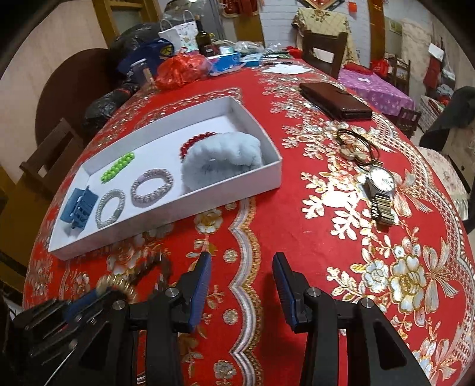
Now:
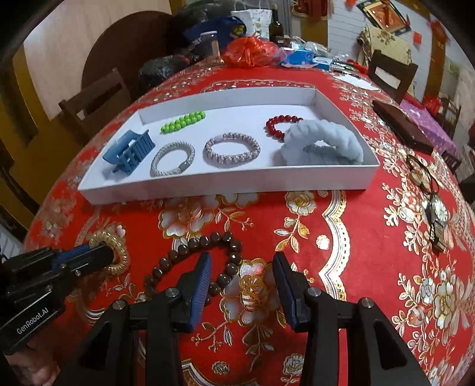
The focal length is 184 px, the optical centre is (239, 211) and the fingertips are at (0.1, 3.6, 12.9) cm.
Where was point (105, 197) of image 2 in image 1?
[69, 253]
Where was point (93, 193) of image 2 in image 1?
[60, 252]
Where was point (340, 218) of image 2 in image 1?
[249, 227]
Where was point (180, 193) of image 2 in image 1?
[116, 239]
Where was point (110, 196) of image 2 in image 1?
[72, 251]
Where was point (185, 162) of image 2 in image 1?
[118, 209]
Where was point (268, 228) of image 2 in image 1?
[181, 253]
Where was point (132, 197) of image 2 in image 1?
[87, 249]
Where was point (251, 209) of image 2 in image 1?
[168, 239]
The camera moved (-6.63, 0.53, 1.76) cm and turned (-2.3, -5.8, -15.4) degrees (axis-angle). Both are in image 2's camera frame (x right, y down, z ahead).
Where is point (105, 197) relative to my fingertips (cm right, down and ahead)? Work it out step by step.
In image 1: (69, 253)
Lens distortion: too large to triangulate
Depth: about 17.2 cm
Right of the camera: about -15.5 cm
Down from the camera: about -1.5 cm
From the fingertips = (right, down, depth) - fingertips = (-15.5, -1.5, 17.2) - (0.1, 3.6, 12.9) = (-15.6, -5.1, 4.3) cm
Between the fingers? no
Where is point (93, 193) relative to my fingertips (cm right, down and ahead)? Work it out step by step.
In image 1: (60, 252)
Lens distortion: too large to triangulate
Depth: about 16.4 cm
Right of the camera: about -17.0 cm
Down from the camera: about -2.1 cm
From the fingertips = (right, down, depth) - fingertips = (-17.0, -2.1, 16.4) - (0.1, 3.6, 12.9) = (-17.1, -5.7, 3.5) cm
Between the fingers? no
